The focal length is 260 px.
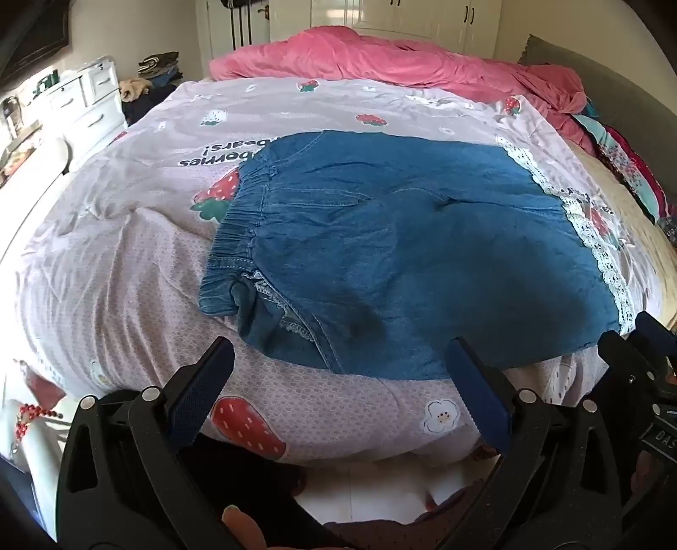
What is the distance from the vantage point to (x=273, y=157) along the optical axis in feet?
0.928

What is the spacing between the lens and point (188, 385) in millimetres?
69

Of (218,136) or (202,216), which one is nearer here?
(202,216)

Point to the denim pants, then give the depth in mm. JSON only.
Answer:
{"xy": [402, 262], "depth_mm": 197}

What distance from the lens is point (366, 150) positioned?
0.294m

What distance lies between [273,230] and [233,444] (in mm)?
172

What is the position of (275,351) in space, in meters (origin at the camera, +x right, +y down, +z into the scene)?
(-0.040, 0.052, 0.157)

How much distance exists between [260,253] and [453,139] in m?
0.411

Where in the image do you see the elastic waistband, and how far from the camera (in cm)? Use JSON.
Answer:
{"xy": [238, 233], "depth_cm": 19.9}

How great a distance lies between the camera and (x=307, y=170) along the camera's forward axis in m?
0.264

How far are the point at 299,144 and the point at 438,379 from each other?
0.298 metres

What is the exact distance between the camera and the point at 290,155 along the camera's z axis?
286 mm

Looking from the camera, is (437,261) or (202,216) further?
(202,216)

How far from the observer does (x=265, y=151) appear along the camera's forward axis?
285mm

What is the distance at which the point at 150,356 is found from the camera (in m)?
0.152

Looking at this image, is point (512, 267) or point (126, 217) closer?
point (512, 267)

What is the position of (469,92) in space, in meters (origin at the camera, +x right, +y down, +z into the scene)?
(0.449, -0.603, 0.654)

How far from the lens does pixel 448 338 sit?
167mm

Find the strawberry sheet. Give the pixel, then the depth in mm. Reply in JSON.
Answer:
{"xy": [126, 236], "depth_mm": 211}

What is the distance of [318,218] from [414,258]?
87mm
